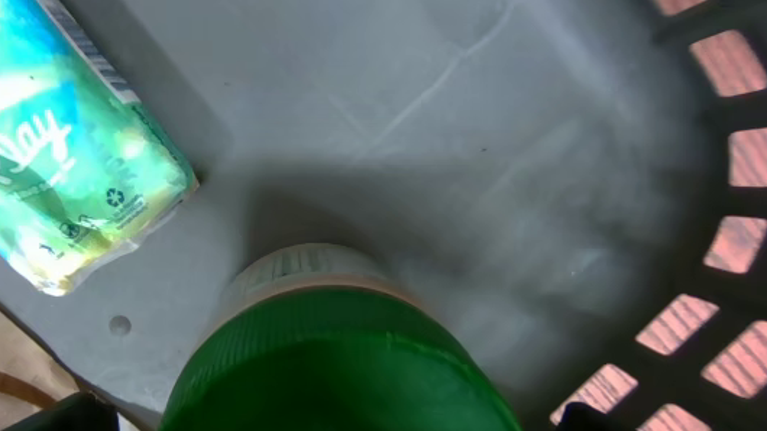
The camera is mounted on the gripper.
Q1. Sliding the mint-green packet at 2,104 straight sideways out of the frame, which way is the longer trip, right or left? Answer in JSON.
A1. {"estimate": "right"}

Q2. If you index the photo as a matrix with rows counted from the top, does the printed barcode at 62,18 sit in an earlier row than the mint-green packet at 2,104? Answer in JSON.
A2. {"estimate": "yes"}

Q3. If you ran np.flipud on the photo, which side would the mint-green packet at 2,104 appear on, left or right? Answer in JSON.
A3. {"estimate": "left"}

Q4. If the image is covered over from the bottom upward, is the printed barcode at 62,18 hidden before the mint-green packet at 2,104? Answer in JSON.
A4. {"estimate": "no"}

Q5. If the gripper must move away from the printed barcode at 62,18, should it shift right or left in this view? Answer in JSON.
A5. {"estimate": "right"}

Q6. Would it be wrong to say the gripper is to the left of the printed barcode at 62,18 in the wrist camera image? Answer in JSON.
A6. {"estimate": "yes"}

